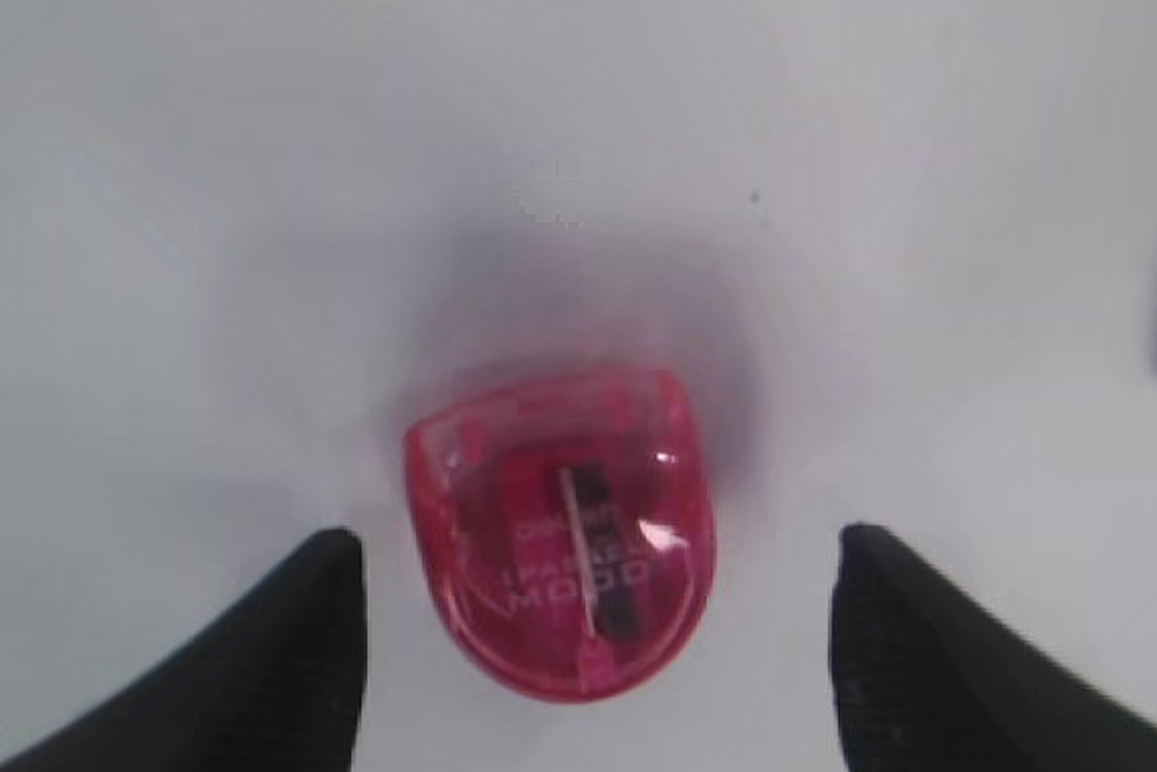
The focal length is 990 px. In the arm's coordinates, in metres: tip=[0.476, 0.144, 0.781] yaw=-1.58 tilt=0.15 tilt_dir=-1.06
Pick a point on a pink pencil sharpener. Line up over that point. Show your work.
Pink pencil sharpener: at (556, 552)
Spot straight below the gripper: (601, 595)
Gap right in the image: about -0.006 m
Gap up in the image: about 0.006 m
Image right, in the arm's axes = (cos(yaw), sin(yaw)) = (cos(-1.58), sin(-1.58)) = (-0.009, -1.000)
Image up, in the arm's axes = (-sin(yaw), cos(yaw)) = (1.000, -0.009)
Move = gap right * image right + gap up * image up = -0.006 * (-0.009, -1.000) + 0.006 * (1.000, -0.009) = (0.006, 0.006) m
New position = tip + move = (0.476, 0.144) + (0.006, 0.006) = (0.482, 0.150) m
Length of the move = sqrt(0.006^2 + 0.006^2) = 0.008 m
Lined up already (within 0.02 m)? 0.008 < 0.02, so yes
